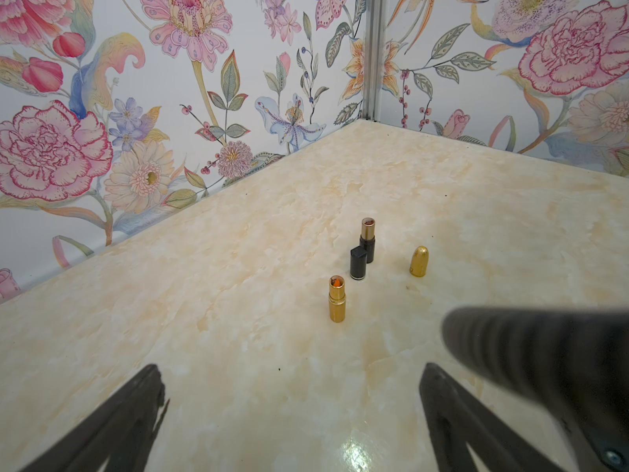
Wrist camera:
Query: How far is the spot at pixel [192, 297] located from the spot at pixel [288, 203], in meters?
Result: 0.236m
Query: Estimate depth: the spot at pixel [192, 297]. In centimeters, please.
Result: 35.6cm
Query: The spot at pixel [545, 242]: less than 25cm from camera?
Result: no
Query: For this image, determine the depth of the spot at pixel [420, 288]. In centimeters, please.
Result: 34.9cm
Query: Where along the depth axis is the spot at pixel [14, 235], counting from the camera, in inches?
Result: 14.7in
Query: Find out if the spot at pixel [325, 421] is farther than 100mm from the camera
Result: yes
